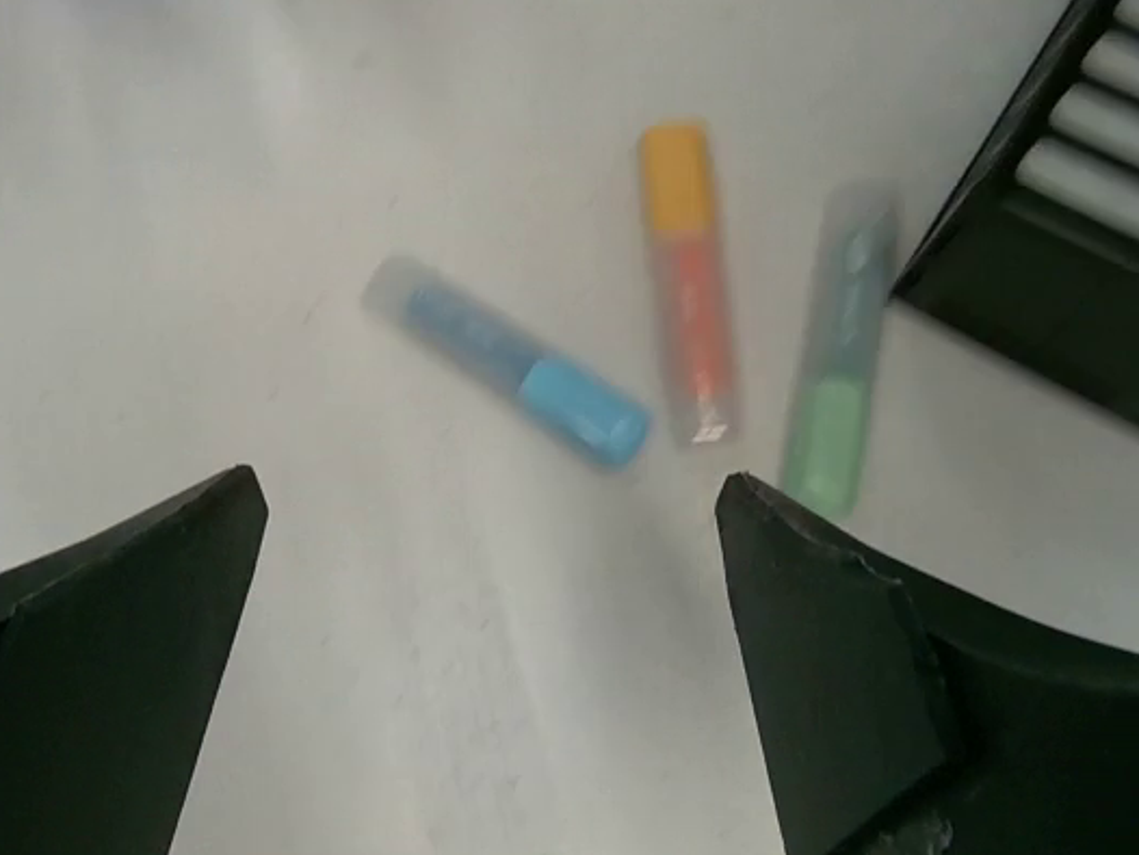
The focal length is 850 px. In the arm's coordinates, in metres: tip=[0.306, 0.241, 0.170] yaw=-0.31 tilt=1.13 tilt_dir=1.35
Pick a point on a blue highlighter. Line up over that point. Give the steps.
Blue highlighter: at (514, 371)
Spot straight below the gripper: (583, 545)
Error right in the image ≈ -0.024 m
Error up in the image ≈ 0.063 m
Image right, in the arm's axes = (cos(yaw), sin(yaw)) = (cos(-0.31), sin(-0.31)) = (0.952, -0.305)
Image up, in the arm's axes = (-sin(yaw), cos(yaw)) = (0.305, 0.952)
Move = error right * image right + error up * image up = -0.024 * (0.952, -0.305) + 0.063 * (0.305, 0.952) = (-0.004, 0.067) m
Goal = tip + move = (0.306, 0.241) + (-0.004, 0.067) = (0.302, 0.308) m
Length of the move = sqrt((-0.004)^2 + 0.067^2) = 0.067 m
Lined up to begin with (within 0.02 m)? 0.067 >= 0.02, so no
